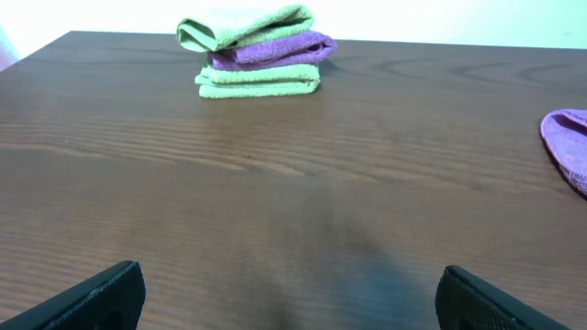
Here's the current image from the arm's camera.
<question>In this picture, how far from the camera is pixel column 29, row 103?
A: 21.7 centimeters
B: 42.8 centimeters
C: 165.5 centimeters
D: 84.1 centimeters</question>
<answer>B</answer>
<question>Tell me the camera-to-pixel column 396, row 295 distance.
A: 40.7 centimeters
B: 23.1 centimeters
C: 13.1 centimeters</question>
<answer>B</answer>
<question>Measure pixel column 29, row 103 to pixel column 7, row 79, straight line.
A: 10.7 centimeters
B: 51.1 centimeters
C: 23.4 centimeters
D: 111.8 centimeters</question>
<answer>A</answer>
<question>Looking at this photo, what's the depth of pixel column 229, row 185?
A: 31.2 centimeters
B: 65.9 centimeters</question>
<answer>A</answer>
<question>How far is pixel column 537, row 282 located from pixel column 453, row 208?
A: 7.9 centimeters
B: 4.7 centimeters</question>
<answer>A</answer>
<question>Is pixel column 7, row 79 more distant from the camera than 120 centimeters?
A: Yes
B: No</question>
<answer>B</answer>
